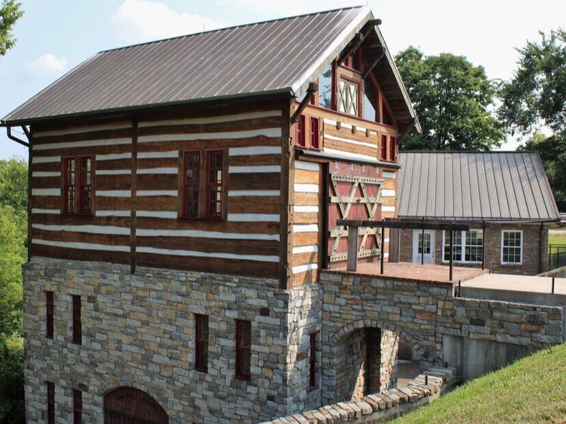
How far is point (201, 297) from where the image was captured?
14279 millimetres

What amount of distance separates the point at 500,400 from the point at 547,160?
36.5 meters

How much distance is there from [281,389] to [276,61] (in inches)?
286

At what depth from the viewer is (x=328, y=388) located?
1408 centimetres

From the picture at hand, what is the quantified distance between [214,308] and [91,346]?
4647mm

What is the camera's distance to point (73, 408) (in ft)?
56.4

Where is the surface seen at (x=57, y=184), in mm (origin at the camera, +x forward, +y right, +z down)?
(17443, -6531, -782)

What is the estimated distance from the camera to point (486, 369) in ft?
40.2

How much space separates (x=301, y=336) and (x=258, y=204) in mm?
3082

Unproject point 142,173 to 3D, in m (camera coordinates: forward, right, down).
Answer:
(15.33, -3.57, -0.98)

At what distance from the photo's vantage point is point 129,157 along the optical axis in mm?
15639

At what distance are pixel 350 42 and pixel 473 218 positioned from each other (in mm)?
14245

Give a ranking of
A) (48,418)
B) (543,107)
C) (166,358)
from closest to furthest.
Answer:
(166,358) < (48,418) < (543,107)

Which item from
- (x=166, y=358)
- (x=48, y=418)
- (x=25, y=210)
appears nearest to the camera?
(x=166, y=358)

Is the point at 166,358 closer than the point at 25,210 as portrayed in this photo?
Yes

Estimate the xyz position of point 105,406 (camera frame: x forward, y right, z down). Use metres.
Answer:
(16.43, -4.84, 5.29)

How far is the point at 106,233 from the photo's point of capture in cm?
1618

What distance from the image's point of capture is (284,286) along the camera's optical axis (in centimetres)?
1301

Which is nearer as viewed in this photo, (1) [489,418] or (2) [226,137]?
(1) [489,418]

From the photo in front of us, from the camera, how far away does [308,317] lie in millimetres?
13669

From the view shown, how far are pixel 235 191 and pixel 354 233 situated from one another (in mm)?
2916

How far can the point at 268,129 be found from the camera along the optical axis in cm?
1312
